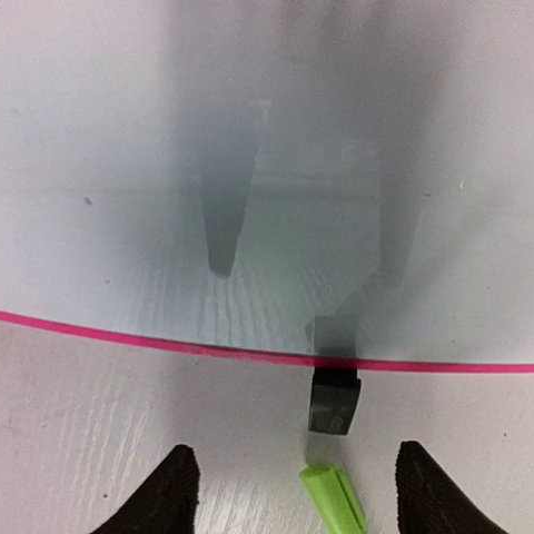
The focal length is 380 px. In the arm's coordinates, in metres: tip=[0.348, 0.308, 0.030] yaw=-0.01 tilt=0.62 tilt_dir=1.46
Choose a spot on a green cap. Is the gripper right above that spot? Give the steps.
Green cap: pixel (330, 498)
Spot straight below the gripper: (297, 428)
Error right in the picture ≈ 0.011 m
Error up in the picture ≈ -0.026 m
Picture right, in the arm's axes = (cos(yaw), sin(yaw)) = (cos(-0.01), sin(-0.01)) = (1.000, -0.010)
Picture up, in the arm's axes = (-sin(yaw), cos(yaw)) = (0.010, 1.000)
Move = error right × picture right + error up × picture up = 0.011 × (1.000, -0.010) + (-0.026) × (0.010, 1.000) = (0.011, -0.026) m
New position = tip + move = (0.348, 0.308) + (0.011, -0.026) = (0.359, 0.282) m
Length of the move = √(0.011² + (-0.026)²) = 0.028 m
Lined up (within 0.02 m)? 0.028 ≥ 0.02, so no
